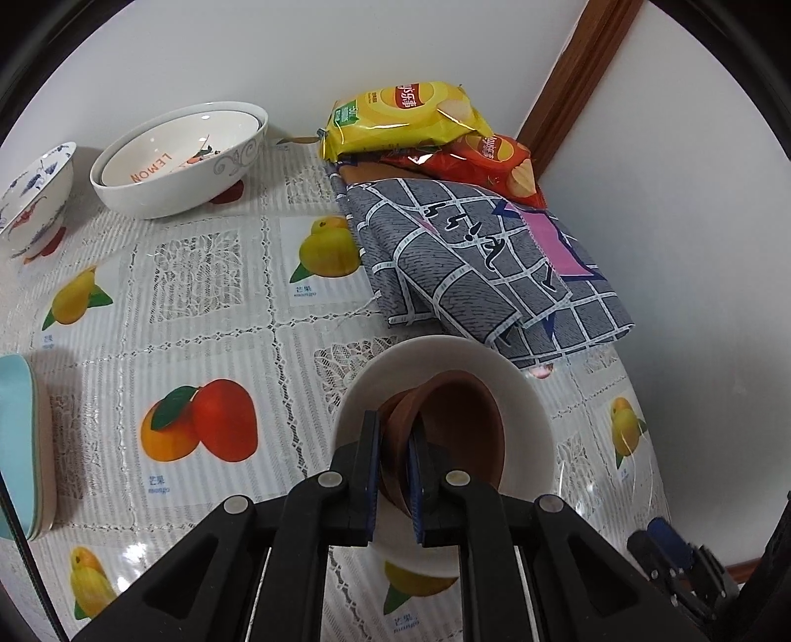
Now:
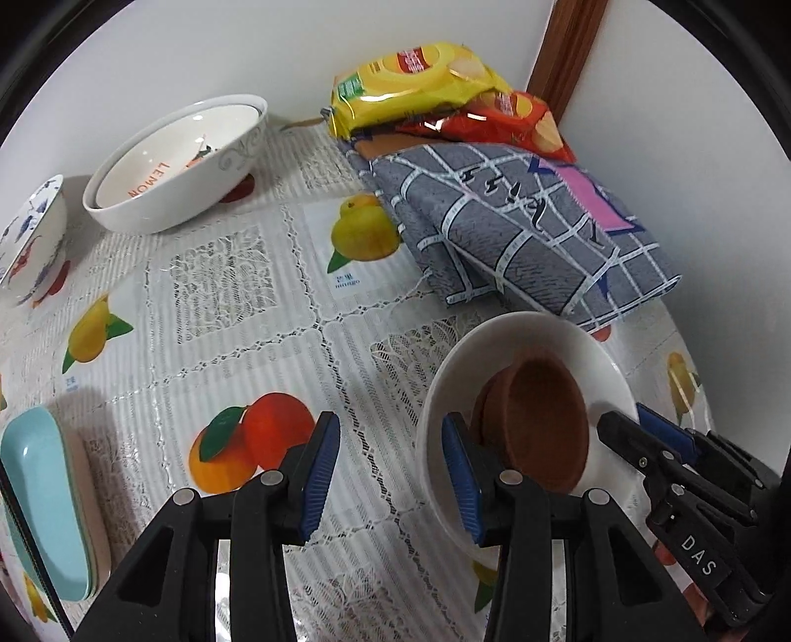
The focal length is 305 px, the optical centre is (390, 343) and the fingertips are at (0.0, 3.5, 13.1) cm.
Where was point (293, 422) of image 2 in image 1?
[236, 408]
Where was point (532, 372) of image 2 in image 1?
[453, 391]
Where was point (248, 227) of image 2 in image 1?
[229, 230]
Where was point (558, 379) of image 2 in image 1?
[479, 401]
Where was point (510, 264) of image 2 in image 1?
[446, 293]
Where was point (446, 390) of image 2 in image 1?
[364, 397]
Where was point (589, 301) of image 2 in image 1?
[530, 338]
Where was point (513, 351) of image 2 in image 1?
[435, 370]
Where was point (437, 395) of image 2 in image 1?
[353, 399]
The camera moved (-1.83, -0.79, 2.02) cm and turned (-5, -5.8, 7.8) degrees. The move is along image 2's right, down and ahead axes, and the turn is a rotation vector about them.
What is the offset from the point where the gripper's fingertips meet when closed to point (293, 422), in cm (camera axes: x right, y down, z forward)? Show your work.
Same point in image 1: (236, 408)
Lens distortion: too large to triangulate
Depth by eye ≈ 15.9 cm
Right of the camera ≈ -5.4 cm
Down from the camera ≈ 4.4 cm
Offset = (right, down, depth) - fingertips = (-5.4, 4.4, 15.9) - (0.0, 3.5, 13.1) = (-5.4, 0.9, 2.8) cm
If I closed now, would that point be between the fingertips? no
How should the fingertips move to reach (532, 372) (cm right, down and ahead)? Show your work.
Same point in image 1: (453, 391)
Lens distortion: too large to triangulate
Depth by eye ≈ 13.1 cm
Right of the camera ≈ 6.6 cm
Down from the camera ≈ 1.3 cm
Offset = (right, down, depth) - fingertips = (6.6, 1.3, 13.1) - (0.0, 3.5, 13.1) = (6.6, -2.2, 0.0) cm
If I closed now, would that point be between the fingertips? no
